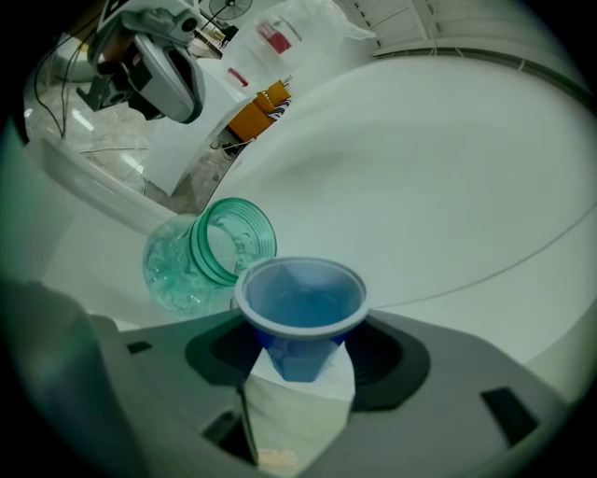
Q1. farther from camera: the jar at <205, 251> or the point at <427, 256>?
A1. The point at <427, 256>

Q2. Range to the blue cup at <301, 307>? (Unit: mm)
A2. Approximately 106mm

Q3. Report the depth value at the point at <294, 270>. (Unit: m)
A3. Approximately 0.107m

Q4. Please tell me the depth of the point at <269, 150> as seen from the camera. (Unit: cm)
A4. Approximately 66.3cm

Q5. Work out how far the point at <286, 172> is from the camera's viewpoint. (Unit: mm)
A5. Approximately 383mm

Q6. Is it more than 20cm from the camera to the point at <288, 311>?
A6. No

